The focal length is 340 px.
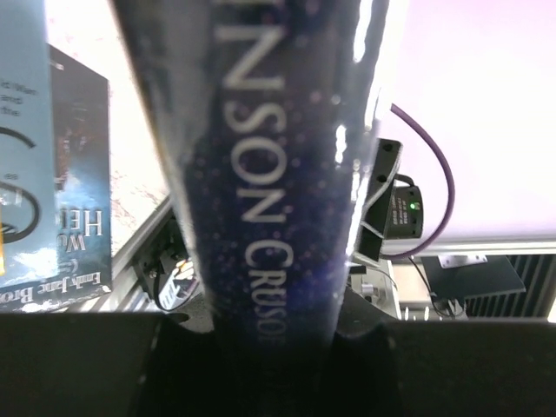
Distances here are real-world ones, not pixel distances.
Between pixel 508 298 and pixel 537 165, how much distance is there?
0.394 m

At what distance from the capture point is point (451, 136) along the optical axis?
0.685 metres

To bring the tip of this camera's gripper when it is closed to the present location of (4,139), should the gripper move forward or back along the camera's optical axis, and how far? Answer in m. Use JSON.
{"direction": "forward", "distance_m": 0.063}

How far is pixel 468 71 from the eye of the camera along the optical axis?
2.054 feet

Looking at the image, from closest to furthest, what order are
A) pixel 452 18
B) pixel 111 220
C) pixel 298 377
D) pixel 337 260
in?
pixel 337 260, pixel 298 377, pixel 111 220, pixel 452 18

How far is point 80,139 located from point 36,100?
0.235ft

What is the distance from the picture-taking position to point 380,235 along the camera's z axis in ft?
0.863

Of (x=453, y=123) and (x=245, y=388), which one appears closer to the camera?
(x=245, y=388)

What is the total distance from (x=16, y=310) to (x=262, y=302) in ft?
0.860

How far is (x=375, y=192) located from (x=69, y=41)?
321mm

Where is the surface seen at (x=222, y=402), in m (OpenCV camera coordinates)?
(-0.014, 0.044, 0.077)

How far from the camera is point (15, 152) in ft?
0.716

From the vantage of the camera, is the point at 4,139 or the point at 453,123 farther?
the point at 453,123

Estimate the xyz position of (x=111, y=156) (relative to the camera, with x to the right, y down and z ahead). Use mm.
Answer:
(-193, -60, 381)

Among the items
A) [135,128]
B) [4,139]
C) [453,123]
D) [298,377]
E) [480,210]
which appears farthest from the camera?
[480,210]

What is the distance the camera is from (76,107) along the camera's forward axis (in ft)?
0.986

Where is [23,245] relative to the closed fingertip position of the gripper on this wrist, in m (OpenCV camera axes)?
(-0.169, 0.005, 0.072)

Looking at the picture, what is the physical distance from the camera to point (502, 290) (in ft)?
2.695

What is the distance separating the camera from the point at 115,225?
38.1cm

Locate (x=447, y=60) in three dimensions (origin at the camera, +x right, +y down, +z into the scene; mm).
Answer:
(303, -275, 620)

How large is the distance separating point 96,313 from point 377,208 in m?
0.248

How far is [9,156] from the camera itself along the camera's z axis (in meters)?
0.215

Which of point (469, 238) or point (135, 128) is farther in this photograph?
point (469, 238)

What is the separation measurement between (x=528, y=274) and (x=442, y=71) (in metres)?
0.583

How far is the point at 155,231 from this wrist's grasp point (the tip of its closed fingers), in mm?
350

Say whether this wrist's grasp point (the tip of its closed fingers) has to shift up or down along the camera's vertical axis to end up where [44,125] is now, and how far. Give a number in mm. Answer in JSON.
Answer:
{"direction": "up", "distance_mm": 78}

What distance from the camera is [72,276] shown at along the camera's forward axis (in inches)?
11.33
